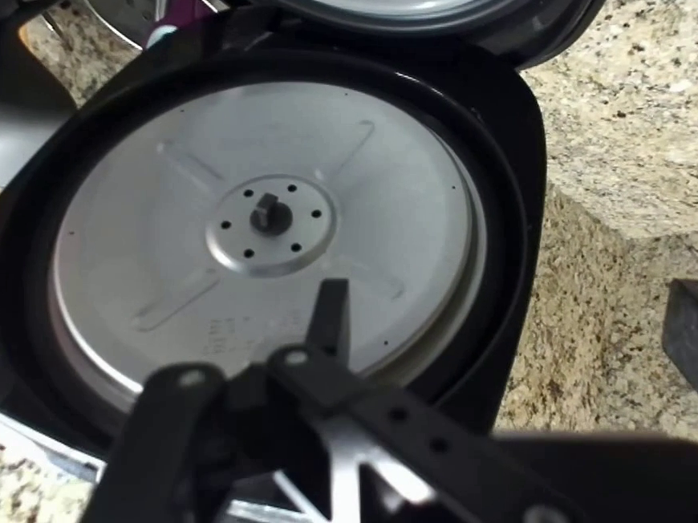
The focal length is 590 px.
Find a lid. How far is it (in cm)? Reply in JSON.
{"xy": [285, 187], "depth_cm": 26.8}
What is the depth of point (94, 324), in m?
0.219
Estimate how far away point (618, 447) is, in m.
0.093
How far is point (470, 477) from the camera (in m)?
0.077
